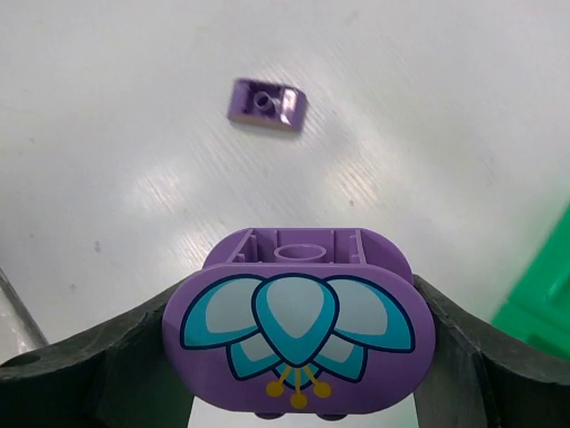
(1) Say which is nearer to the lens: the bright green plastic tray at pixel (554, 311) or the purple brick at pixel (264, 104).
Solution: It's the bright green plastic tray.
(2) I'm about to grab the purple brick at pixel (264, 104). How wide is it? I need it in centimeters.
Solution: About 3.5 cm.
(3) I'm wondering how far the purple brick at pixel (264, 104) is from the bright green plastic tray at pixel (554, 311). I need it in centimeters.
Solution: Best guess: 26.3 cm.
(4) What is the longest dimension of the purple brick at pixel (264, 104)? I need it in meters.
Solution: Somewhere around 0.061 m.
